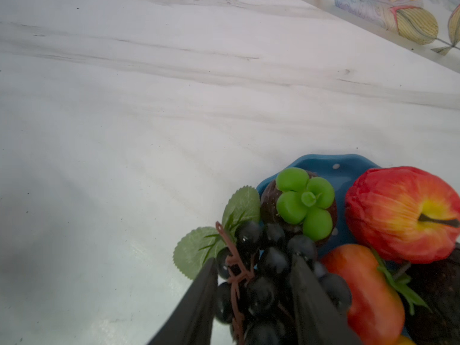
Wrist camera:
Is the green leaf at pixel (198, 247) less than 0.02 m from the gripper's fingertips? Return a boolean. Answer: False
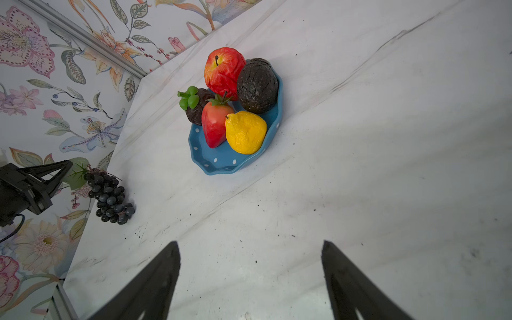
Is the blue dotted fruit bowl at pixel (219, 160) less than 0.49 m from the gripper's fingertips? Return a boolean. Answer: True
